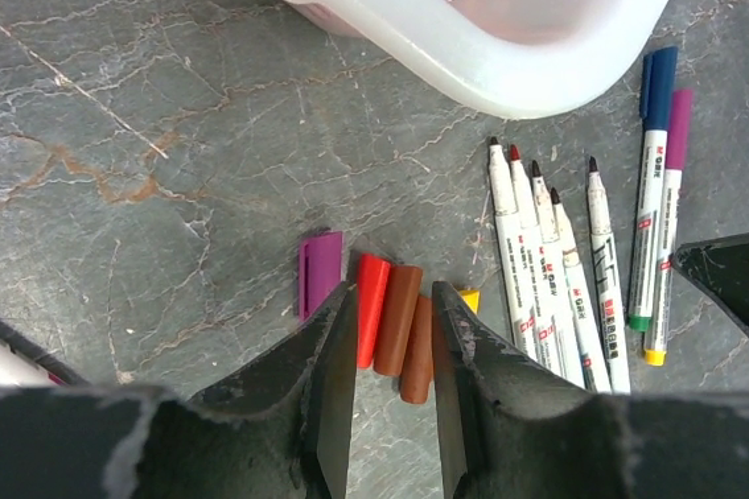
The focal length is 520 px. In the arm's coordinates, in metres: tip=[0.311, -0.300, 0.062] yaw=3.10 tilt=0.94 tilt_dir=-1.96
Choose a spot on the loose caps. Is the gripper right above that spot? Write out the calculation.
Loose caps: at (396, 317)
Where the gripper would land: (340, 276)
Error right in the image ≈ 0.019 m
Error up in the image ≈ -0.015 m
Image right, in the arm's axes = (cos(yaw), sin(yaw)) = (cos(3.10), sin(3.10)) = (-0.999, 0.042)
Image up, in the arm's axes = (-sin(yaw), cos(yaw)) = (-0.042, -0.999)
Move = error right · image right + error up · image up = 0.019 · (-0.999, 0.042) + (-0.015) · (-0.042, -0.999) = (-0.018, 0.016) m
New position = tip + move = (0.311, -0.300) + (-0.018, 0.016) = (0.293, -0.284) m
Distance to move = √((-0.018)² + 0.016²) = 0.024 m
Lined up (within 0.02 m)? 0.024 ≥ 0.02, so no
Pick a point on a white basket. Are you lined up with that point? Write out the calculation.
White basket: at (407, 9)
Where the gripper would land: (340, 276)
Error right in the image ≈ -0.023 m (measured parallel to the ground, though from here the point appears right of the landing spot)
Error up in the image ≈ 0.056 m
Image right, in the arm's axes = (cos(yaw), sin(yaw)) = (cos(3.10), sin(3.10)) = (-0.999, 0.042)
Image up, in the arm's axes = (-sin(yaw), cos(yaw)) = (-0.042, -0.999)
Move = error right · image right + error up · image up = -0.023 · (-0.999, 0.042) + 0.056 · (-0.042, -0.999) = (0.021, -0.057) m
New position = tip + move = (0.311, -0.300) + (0.021, -0.057) = (0.332, -0.357) m
Distance to move = √(0.021² + (-0.057)²) = 0.061 m
Lined up (within 0.02 m)? 0.061 ≥ 0.02, so no
